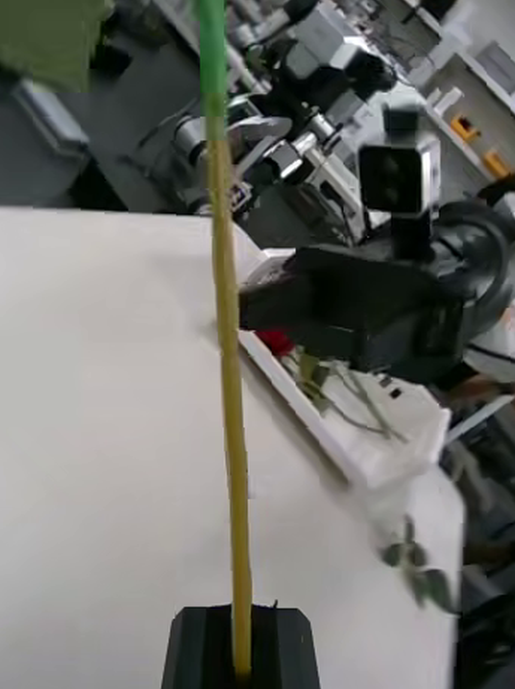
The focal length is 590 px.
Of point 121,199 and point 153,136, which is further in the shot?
point 153,136

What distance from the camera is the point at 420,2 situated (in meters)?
5.058

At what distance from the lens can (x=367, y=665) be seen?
1.930ft

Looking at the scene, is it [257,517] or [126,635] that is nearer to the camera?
[126,635]

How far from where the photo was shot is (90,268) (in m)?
0.685

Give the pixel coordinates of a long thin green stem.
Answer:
[226,304]

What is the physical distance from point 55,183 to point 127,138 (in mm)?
1069

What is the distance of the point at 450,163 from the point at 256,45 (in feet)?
11.153

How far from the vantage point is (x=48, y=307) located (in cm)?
58.3

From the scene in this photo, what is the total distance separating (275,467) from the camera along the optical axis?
702 millimetres

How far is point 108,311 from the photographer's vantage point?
0.656 metres

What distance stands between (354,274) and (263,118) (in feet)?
6.919

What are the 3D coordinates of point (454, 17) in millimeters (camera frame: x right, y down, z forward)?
(1724, -2868, 5058)

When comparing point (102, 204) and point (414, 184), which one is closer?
point (414, 184)

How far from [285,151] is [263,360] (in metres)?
1.668

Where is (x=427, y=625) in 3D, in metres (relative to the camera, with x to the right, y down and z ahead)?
(0.208, 0.344, 0.724)

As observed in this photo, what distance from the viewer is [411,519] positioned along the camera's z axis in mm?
847

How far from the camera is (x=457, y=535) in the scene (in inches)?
38.67
